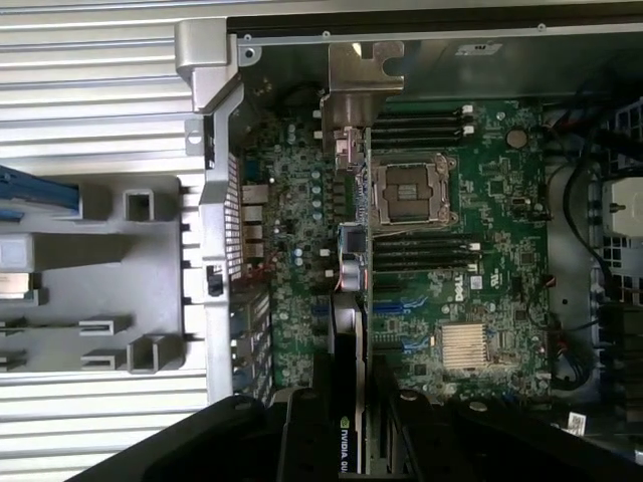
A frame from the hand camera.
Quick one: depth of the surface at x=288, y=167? It's 15.7 in away.
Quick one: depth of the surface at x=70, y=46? It's 16.5 in away.
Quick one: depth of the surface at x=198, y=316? It's 16.7 in away.
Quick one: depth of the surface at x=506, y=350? It's 15.9 in away.
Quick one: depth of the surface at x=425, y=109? It's 15.6 in away.
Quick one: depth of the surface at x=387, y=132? It's 15.6 in away.
